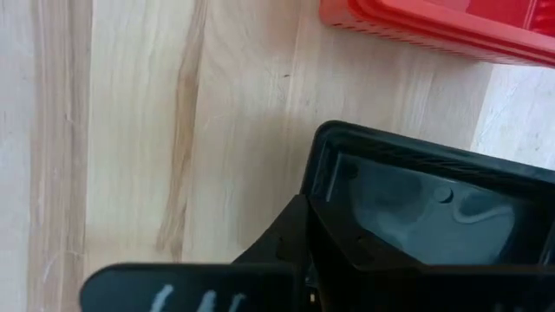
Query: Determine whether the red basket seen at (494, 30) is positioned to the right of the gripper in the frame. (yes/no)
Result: Yes
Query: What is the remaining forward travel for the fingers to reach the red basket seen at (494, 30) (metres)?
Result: That'd be 0.007 metres.
